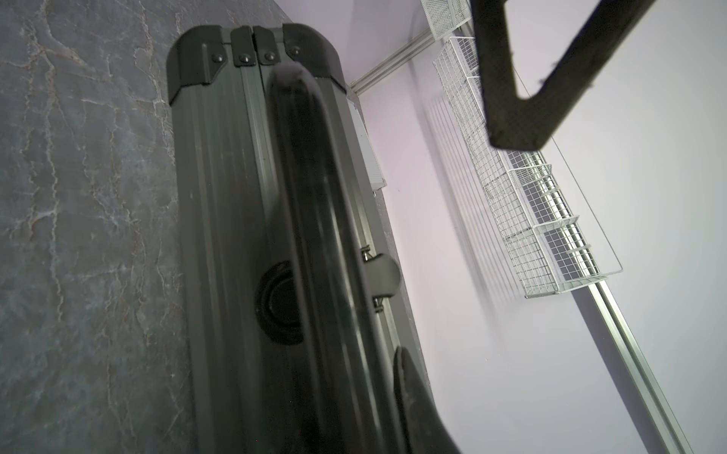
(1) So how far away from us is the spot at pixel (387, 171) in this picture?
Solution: 78.8 cm
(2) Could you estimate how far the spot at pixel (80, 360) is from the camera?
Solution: 16.5 cm
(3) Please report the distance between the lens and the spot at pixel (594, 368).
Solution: 48.2 cm
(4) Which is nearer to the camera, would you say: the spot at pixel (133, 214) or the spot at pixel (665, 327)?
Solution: The spot at pixel (133, 214)
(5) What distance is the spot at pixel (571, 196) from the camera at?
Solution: 53.5 cm
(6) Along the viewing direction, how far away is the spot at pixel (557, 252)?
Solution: 52.5 cm
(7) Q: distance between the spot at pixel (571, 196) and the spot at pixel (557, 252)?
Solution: 11.6 cm
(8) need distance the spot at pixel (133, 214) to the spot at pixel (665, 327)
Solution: 76.2 cm
